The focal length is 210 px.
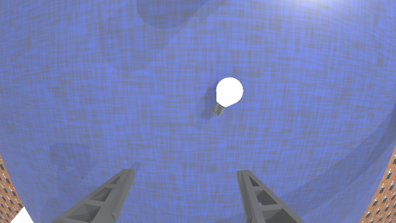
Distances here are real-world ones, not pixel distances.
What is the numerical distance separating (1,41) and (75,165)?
0.263 meters

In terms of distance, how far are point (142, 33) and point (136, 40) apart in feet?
0.040

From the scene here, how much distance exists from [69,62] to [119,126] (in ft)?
0.381

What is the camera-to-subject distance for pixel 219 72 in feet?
0.814

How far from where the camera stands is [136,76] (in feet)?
0.824

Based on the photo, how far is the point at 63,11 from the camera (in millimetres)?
221

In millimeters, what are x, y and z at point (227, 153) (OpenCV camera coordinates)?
(41, 59, 285)

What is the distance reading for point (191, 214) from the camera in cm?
32.6

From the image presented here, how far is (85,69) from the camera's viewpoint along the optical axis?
249mm

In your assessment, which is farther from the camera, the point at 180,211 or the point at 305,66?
the point at 180,211

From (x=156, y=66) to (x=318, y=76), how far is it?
0.213 metres

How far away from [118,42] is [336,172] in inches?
15.63

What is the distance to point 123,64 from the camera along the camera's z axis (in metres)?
0.246

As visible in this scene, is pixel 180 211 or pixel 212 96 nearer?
pixel 212 96

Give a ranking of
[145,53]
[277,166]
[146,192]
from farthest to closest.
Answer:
[146,192] → [277,166] → [145,53]

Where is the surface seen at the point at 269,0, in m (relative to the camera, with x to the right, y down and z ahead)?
(0.087, -0.134, 0.217)

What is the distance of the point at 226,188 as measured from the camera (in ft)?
1.003

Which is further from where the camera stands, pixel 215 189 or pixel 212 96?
pixel 215 189

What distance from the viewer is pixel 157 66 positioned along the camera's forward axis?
24.7cm

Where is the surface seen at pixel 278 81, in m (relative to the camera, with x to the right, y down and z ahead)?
(0.103, -0.039, 0.250)

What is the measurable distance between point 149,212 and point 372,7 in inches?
19.70

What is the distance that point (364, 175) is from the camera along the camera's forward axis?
302 millimetres

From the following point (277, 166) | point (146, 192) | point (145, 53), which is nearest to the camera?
point (145, 53)
